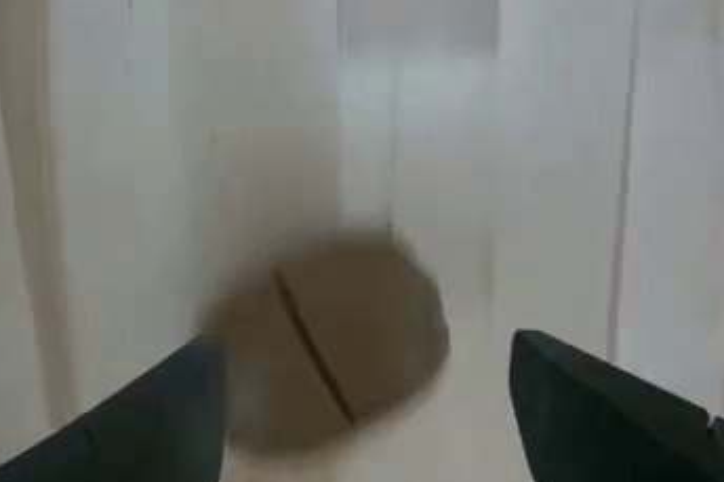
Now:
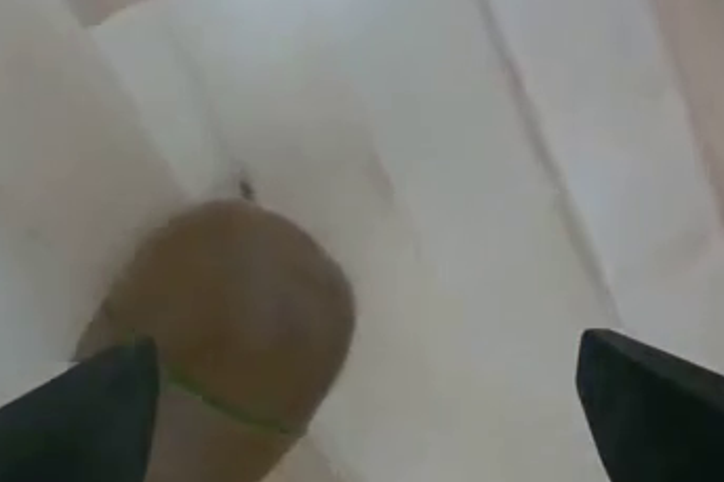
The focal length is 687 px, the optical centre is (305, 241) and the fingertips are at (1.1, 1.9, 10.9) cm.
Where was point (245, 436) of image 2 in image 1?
[327, 410]
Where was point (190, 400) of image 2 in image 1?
[305, 365]
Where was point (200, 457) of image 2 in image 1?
[287, 413]
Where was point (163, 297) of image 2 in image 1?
[323, 290]
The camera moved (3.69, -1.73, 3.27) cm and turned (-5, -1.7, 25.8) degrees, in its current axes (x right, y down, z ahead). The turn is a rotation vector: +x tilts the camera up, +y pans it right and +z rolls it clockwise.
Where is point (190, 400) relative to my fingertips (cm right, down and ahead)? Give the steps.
In image 1: (305, 365)
Lens distortion: small
With the camera's turn undone = (305, 365) rotated by (5, 1.7, -25.8) degrees = (365, 289)
Disparity in x = 365 − 190 = 175 px
Pixels from centre = 365 − 305 = 60 px
Depth = (focal length × move right − pixels from centre × move ahead) ÷ disparity = (687 × 3.69 − 60 × 3.27) ÷ 175 = (2535.03 − 196.2) ÷ 175 = 2338.83 ÷ 175 = 13.4 cm
Right of the camera = (x − centre x) × depth ÷ focal length = (190 − 305) × 13.4 ÷ 687 = -2.2 cm
Down from the camera = (y − centre y) × depth ÷ focal length = (400 − 241) × 13.4 ÷ 687 = 3.1 cm
Offset = (right, down, depth) − fingertips = (-2.2, 3.1, 13.4) − (1.1, 1.9, 10.9) = (-3.3, 1.2, 2.5) cm
If I closed now, would that point be between the fingertips? no
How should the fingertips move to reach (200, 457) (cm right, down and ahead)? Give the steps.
In image 1: (287, 413)
Lens distortion: small
With the camera's turn undone = (287, 413) rotated by (5, 1.7, -25.8) degrees = (369, 339)
Disparity in x = 369 − 200 = 169 px
Pixels from centre = 369 − 305 = 64 px
Depth = (focal length × move right − pixels from centre × move ahead) ÷ disparity = (687 × 3.69 − 64 × 3.27) ÷ 169 = (2535.03 − 209.28) ÷ 169 = 2325.75 ÷ 169 = 13.8 cm
Right of the camera = (x − centre x) × depth ÷ focal length = (200 − 305) × 13.8 ÷ 687 = -2.1 cm
Down from the camera = (y − centre y) × depth ÷ focal length = (457 − 241) × 13.8 ÷ 687 = 4.3 cm
Offset = (right, down, depth) − fingertips = (-2.1, 4.3, 13.8) − (1.1, 1.9, 10.9) = (-3.2, 2.4, 2.9) cm
If I closed now, would that point be between the fingertips? no
